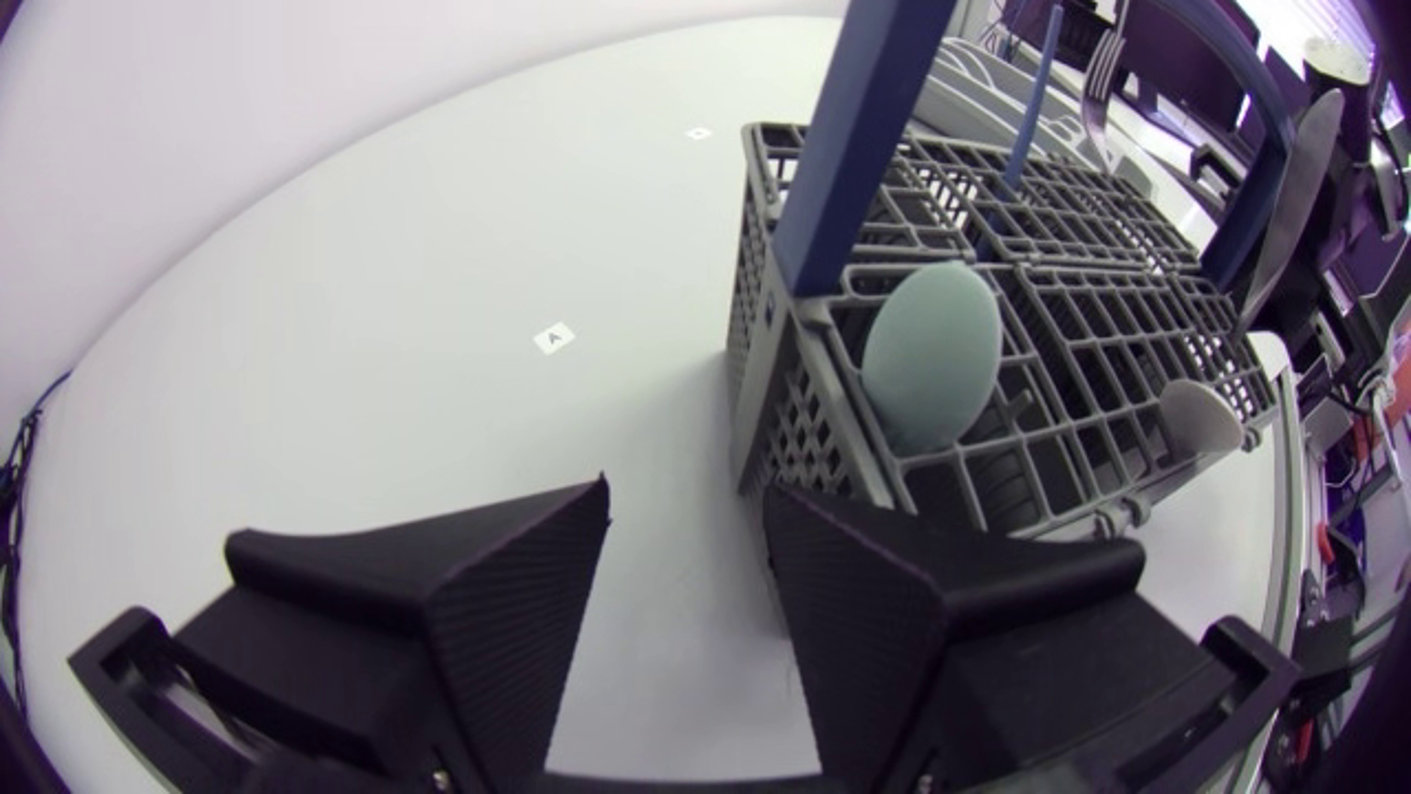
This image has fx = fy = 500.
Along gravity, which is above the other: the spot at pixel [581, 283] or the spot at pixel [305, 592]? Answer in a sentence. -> The spot at pixel [305, 592] is higher.
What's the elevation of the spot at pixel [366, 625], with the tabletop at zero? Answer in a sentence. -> Its height is 14.6 cm.
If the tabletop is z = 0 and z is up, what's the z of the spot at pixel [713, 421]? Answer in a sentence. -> It's 0.0 cm up.
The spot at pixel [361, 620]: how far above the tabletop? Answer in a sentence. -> It's 14.7 cm up.
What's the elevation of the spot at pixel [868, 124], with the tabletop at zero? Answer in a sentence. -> Its height is 15.4 cm.
